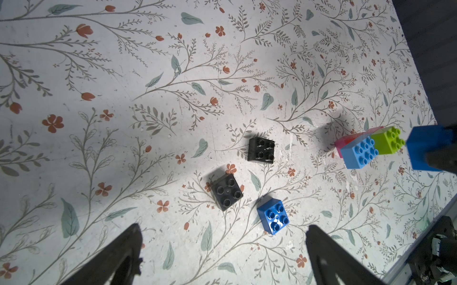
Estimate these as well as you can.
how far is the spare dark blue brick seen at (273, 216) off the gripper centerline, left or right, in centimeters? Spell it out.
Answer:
Right by six centimetres
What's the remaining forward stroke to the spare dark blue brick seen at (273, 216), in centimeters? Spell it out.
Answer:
Eight centimetres
